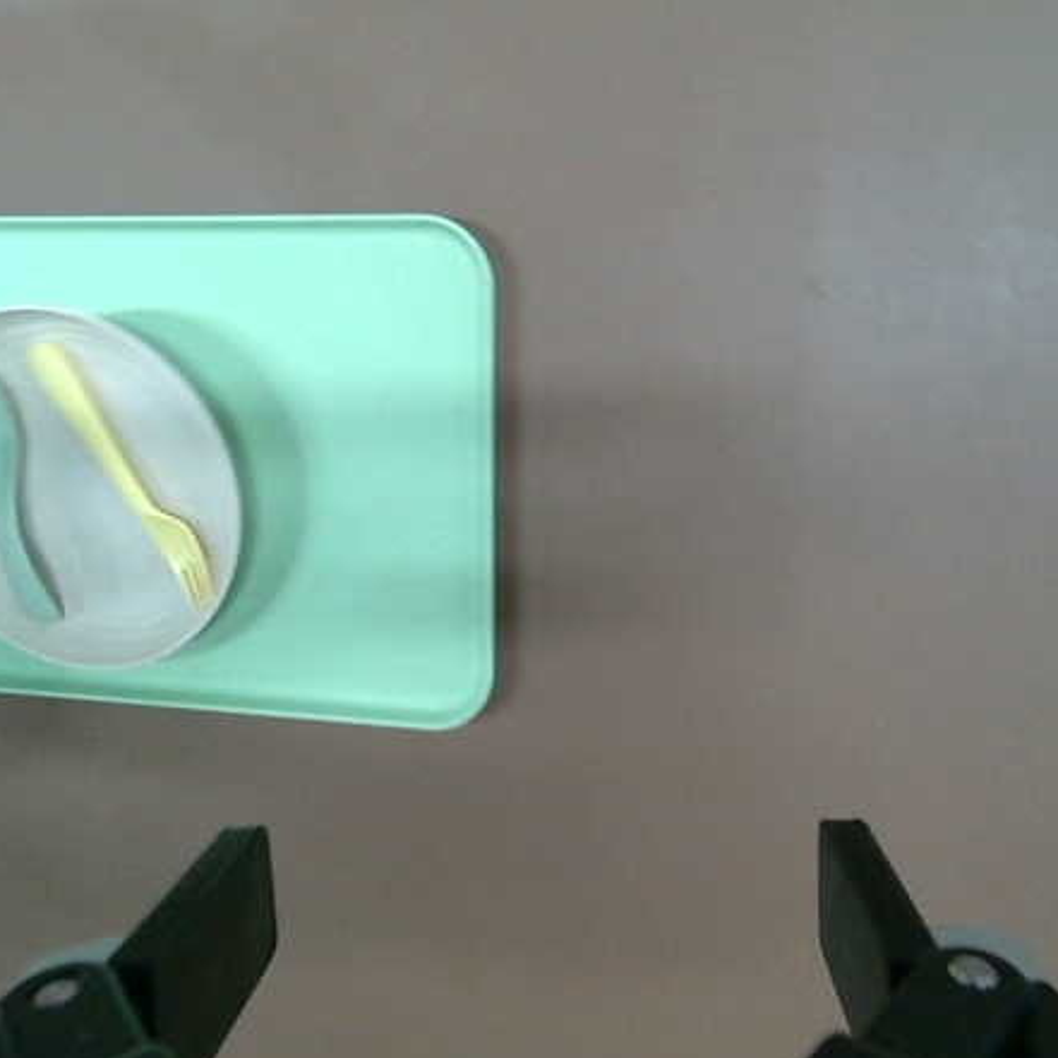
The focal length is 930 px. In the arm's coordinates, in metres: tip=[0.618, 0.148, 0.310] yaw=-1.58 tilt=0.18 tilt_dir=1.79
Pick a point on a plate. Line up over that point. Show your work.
Plate: pixel (99, 593)
Going straight down, the gripper lands at: (689, 522)
Gap right in the image: about -0.331 m
Gap up in the image: about -0.046 m
Image right, in the arm's axes = (cos(yaw), sin(yaw)) = (cos(-1.58), sin(-1.58)) = (-0.009, -1.000)
Image up, in the arm's axes = (-sin(yaw), cos(yaw)) = (1.000, -0.009)
Move = gap right * image right + gap up * image up = -0.331 * (-0.009, -1.000) + (-0.046) * (1.000, -0.009) = (-0.043, 0.331) m
New position = tip + move = (0.618, 0.148) + (-0.043, 0.331) = (0.575, 0.479) m
Length of the move = sqrt((-0.043)^2 + 0.331^2) = 0.334 m
Lined up to begin with (within 0.02 m)? 0.334 >= 0.02, so no
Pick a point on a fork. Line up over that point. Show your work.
Fork: pixel (121, 471)
Going straight down, the gripper lands at: (689, 522)
Gap right in the image: about -0.303 m
Gap up in the image: about 0.025 m
Image right, in the arm's axes = (cos(yaw), sin(yaw)) = (cos(-1.58), sin(-1.58)) = (-0.009, -1.000)
Image up, in the arm's axes = (-sin(yaw), cos(yaw)) = (1.000, -0.009)
Move = gap right * image right + gap up * image up = -0.303 * (-0.009, -1.000) + 0.025 * (1.000, -0.009) = (0.028, 0.303) m
New position = tip + move = (0.618, 0.148) + (0.028, 0.303) = (0.646, 0.451) m
Length of the move = sqrt(0.028^2 + 0.303^2) = 0.304 m
Lined up to begin with (within 0.02 m)? 0.304 >= 0.02, so no
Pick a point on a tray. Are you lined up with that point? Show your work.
Tray: pixel (361, 476)
Going straight down, the gripper lands at: (689, 522)
Gap right in the image: about -0.171 m
Gap up in the image: about 0.022 m
Image right, in the arm's axes = (cos(yaw), sin(yaw)) = (cos(-1.58), sin(-1.58)) = (-0.009, -1.000)
Image up, in the arm's axes = (-sin(yaw), cos(yaw)) = (1.000, -0.009)
Move = gap right * image right + gap up * image up = -0.171 * (-0.009, -1.000) + 0.022 * (1.000, -0.009) = (0.024, 0.171) m
New position = tip + move = (0.618, 0.148) + (0.024, 0.171) = (0.642, 0.319) m
Length of the move = sqrt(0.024^2 + 0.171^2) = 0.173 m
Lined up (within 0.02 m)? 0.173 >= 0.02, so no
